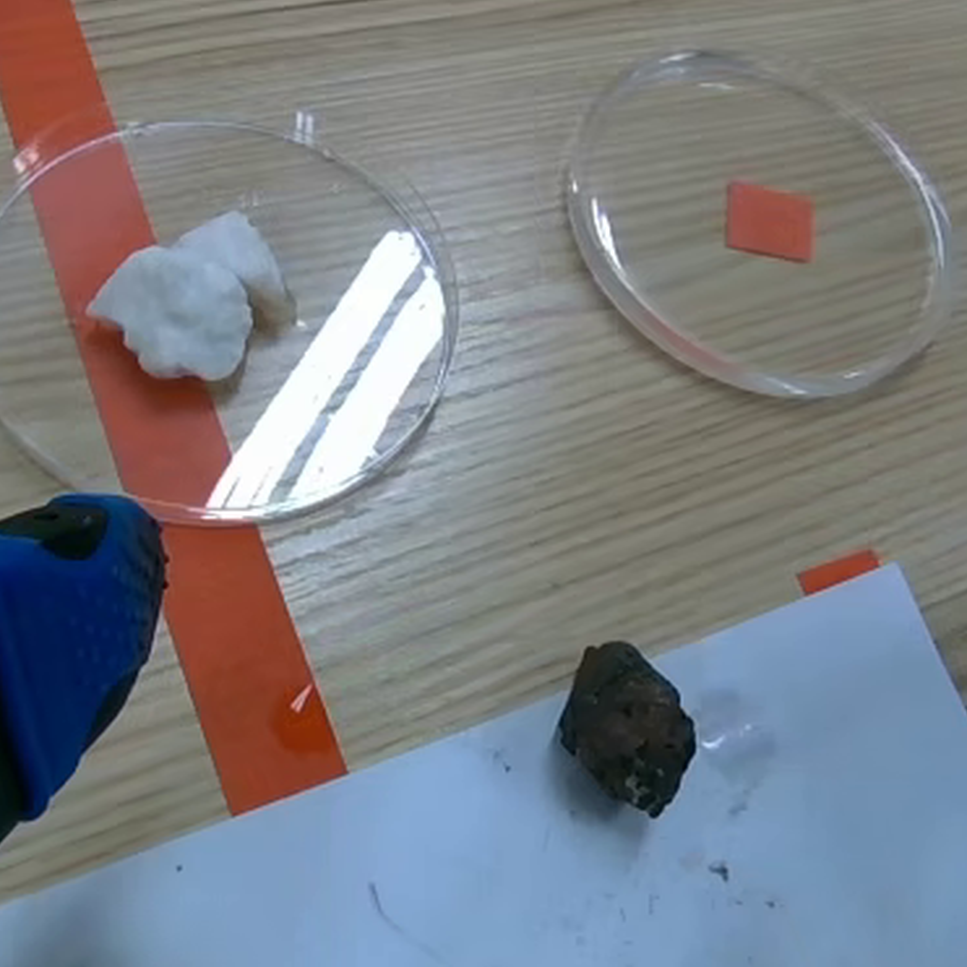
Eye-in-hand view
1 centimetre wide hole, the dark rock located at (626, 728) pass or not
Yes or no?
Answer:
No.
